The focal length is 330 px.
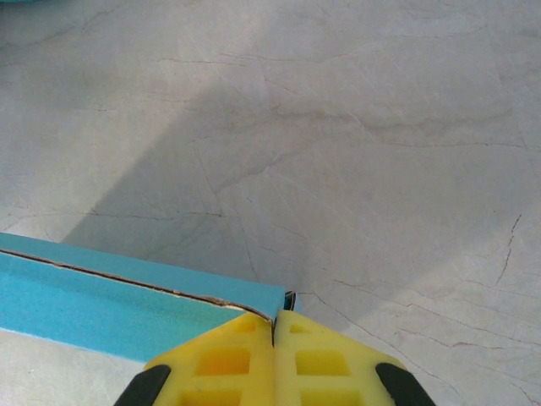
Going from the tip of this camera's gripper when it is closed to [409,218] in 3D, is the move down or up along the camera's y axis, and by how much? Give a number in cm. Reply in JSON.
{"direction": "up", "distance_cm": 2.6}

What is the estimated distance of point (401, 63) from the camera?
224 mm

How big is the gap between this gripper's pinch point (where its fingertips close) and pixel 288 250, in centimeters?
13.2

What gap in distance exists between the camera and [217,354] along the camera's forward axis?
2.79 inches

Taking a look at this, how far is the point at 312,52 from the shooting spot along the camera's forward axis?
23.4 cm

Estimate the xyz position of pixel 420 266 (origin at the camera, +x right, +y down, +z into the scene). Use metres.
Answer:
(0.098, 0.039, 0.211)

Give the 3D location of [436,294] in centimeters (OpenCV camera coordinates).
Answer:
(10.7, 5.7, 20.8)

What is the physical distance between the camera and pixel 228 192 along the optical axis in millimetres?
234

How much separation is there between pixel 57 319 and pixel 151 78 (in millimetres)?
198

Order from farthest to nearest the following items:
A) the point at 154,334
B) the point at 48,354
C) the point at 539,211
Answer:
the point at 48,354 → the point at 539,211 → the point at 154,334

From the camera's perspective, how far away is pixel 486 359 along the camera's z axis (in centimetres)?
20.1

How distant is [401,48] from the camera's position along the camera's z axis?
0.225 metres

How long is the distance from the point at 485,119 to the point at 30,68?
0.344 m

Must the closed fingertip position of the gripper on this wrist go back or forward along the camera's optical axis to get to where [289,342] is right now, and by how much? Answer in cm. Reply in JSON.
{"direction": "back", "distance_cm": 2.1}

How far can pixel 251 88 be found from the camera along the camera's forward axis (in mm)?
238

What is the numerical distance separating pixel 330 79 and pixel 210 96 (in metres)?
0.087

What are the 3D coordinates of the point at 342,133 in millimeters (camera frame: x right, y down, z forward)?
(52, -48, 226)

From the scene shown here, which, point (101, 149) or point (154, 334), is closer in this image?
point (154, 334)

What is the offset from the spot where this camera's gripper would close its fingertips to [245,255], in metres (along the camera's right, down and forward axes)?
(-0.016, 0.000, 0.136)

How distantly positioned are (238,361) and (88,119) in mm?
249

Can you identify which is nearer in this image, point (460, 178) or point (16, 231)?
point (460, 178)

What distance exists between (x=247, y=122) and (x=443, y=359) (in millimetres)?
200

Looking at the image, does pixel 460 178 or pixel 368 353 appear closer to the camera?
pixel 368 353

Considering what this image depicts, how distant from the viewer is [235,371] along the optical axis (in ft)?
0.237

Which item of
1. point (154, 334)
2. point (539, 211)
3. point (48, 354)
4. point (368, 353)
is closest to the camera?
point (368, 353)

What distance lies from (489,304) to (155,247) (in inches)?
8.75

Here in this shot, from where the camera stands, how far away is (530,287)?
0.201 metres
